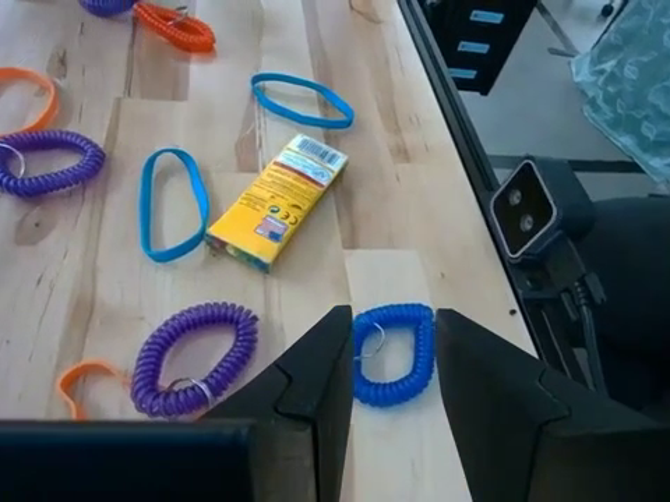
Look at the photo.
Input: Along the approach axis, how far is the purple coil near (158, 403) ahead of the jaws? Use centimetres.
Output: Approx. 4.7 cm.
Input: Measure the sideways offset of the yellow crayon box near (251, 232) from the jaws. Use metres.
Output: For the yellow crayon box near (251, 232): 0.061 m to the left.
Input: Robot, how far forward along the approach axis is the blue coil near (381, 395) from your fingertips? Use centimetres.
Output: Close to 7.0 cm.
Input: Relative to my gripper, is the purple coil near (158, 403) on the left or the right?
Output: Easy: left.
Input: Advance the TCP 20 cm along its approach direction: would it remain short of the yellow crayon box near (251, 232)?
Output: no
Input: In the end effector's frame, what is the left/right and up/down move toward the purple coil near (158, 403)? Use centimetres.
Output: To center the purple coil near (158, 403) on the tool axis, the gripper moves 8.5 cm to the left and 5.8 cm down.
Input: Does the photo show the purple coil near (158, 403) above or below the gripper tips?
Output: The purple coil near (158, 403) appears below the gripper tips in the photo.
